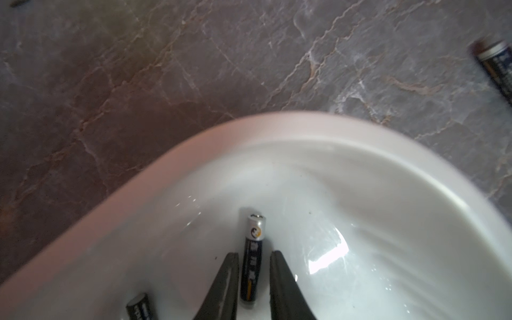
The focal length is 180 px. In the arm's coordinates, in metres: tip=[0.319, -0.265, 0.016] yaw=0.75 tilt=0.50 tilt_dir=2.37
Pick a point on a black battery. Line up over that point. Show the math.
Black battery: at (255, 238)
Where the gripper would land: (254, 259)
Error right in the picture ≈ 0.000 m
Error up in the picture ≈ 0.011 m
Picture right, in the arm's axes = (cos(yaw), sin(yaw)) = (cos(0.75), sin(0.75)) = (0.732, 0.682)
Picture up, in the arm's axes = (-sin(yaw), cos(yaw)) = (-0.682, 0.732)
Move = error right × picture right + error up × picture up = 0.000 × (0.732, 0.682) + 0.011 × (-0.682, 0.732) = (-0.008, 0.008) m
Target = tip + move = (0.319, -0.265) + (-0.008, 0.008) = (0.311, -0.257) m
Length of the move = √((-0.008)² + 0.008²) = 0.011 m
Lined up already (within 0.02 m)? 0.011 < 0.02, so yes
